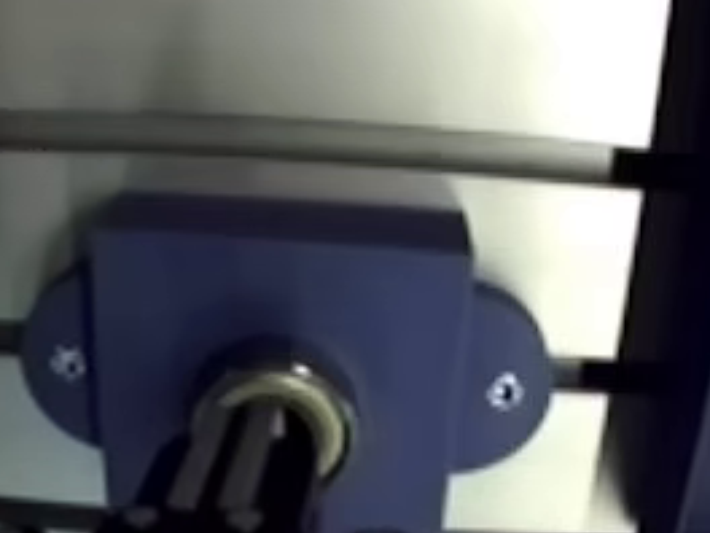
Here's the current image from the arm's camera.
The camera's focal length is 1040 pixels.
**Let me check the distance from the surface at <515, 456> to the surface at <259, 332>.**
about 7.5 cm

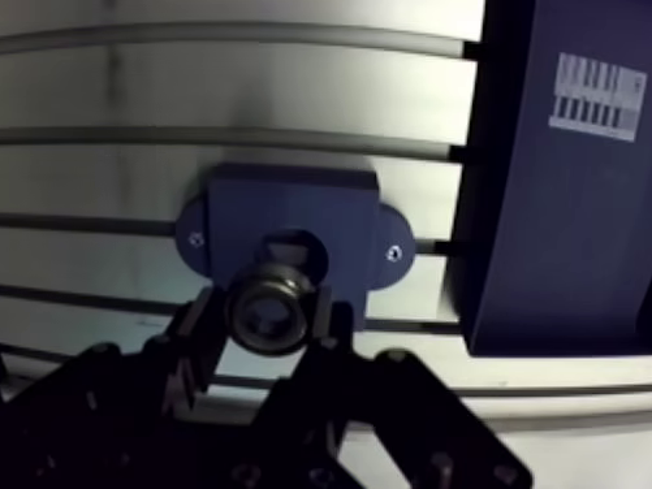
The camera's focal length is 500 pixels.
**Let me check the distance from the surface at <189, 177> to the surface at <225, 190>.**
about 3.5 cm

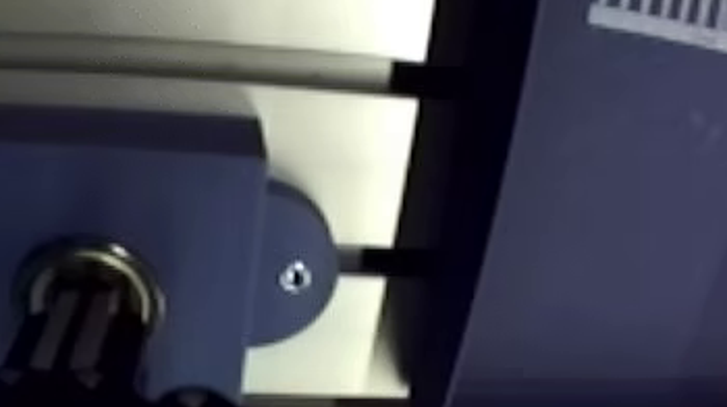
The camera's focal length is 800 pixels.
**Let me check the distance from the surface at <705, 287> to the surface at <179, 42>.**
about 16.7 cm

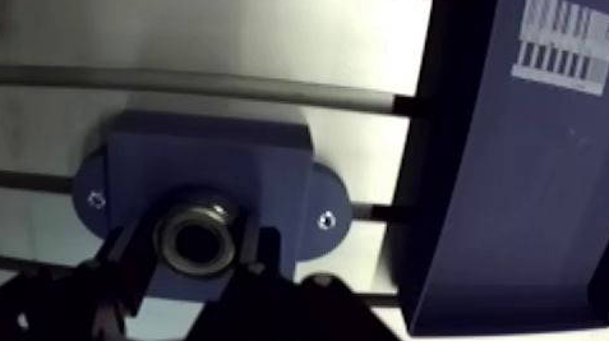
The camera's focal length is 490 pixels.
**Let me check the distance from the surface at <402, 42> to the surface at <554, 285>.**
about 15.6 cm

